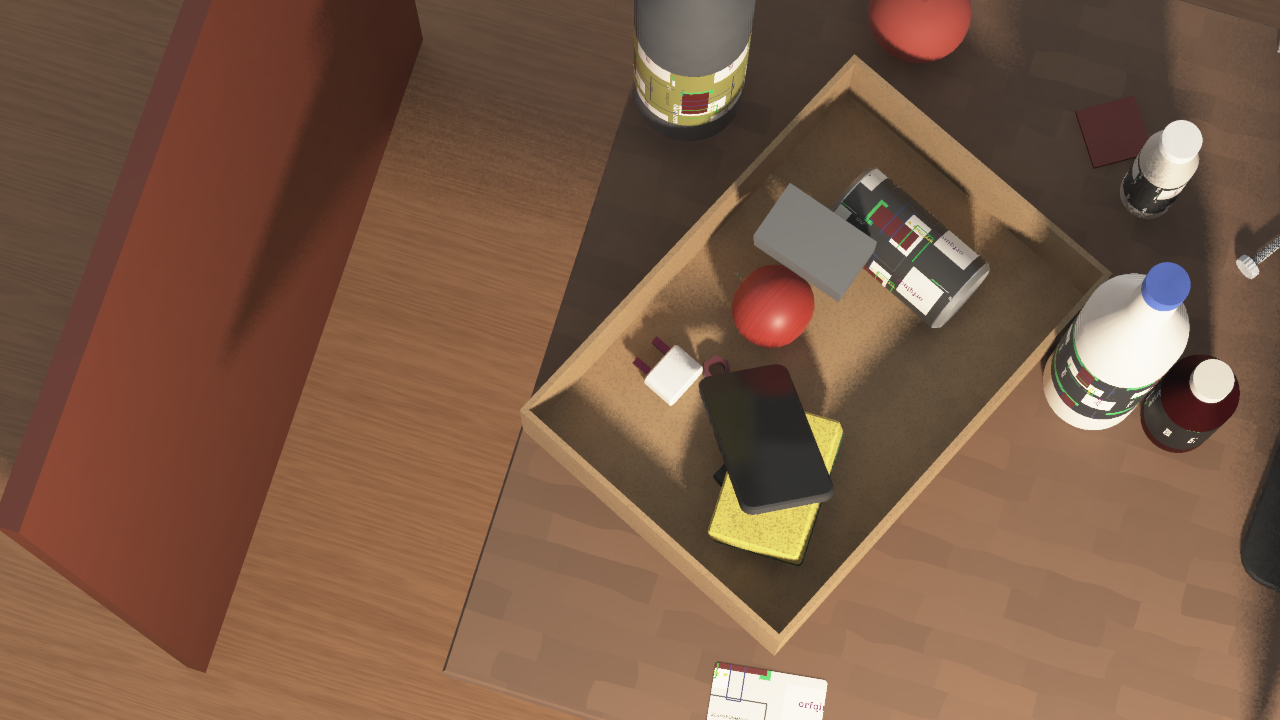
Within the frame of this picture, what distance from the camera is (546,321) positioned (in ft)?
9.20

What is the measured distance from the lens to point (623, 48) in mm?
2872

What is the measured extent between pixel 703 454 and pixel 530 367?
745 mm

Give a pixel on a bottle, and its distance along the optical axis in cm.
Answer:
[1161, 170], 201.4 cm

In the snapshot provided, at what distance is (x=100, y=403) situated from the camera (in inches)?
78.42

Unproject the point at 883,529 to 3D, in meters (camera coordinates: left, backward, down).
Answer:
(-0.182, -1.997, 0.126)

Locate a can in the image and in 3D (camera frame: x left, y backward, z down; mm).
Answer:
[911,248], at (-207, -2039, -85)

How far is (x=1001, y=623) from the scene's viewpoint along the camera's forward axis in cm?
204.3

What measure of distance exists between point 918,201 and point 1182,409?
279mm

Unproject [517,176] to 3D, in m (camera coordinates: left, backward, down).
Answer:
(0.130, -2.839, -0.195)

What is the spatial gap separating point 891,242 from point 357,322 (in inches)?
35.60

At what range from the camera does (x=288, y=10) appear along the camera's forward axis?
221.6cm

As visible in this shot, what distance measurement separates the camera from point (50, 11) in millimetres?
2878

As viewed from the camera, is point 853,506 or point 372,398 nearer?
point 853,506

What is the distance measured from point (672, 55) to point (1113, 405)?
41.8cm

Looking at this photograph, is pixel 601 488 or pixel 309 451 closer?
pixel 601 488

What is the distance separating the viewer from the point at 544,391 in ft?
6.58

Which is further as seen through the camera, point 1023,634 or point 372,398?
point 372,398

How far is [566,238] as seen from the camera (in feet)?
9.26
